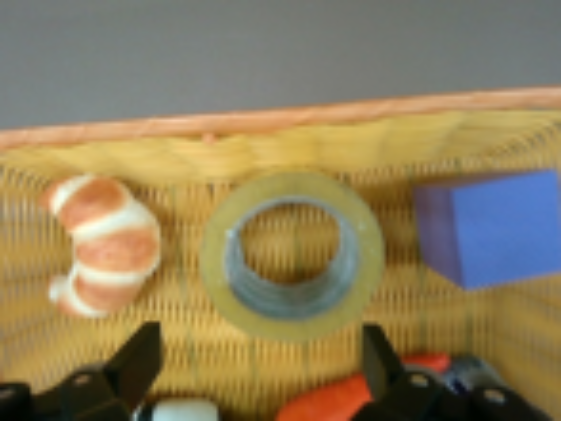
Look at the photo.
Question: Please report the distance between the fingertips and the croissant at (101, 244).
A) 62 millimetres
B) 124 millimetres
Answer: B) 124 millimetres

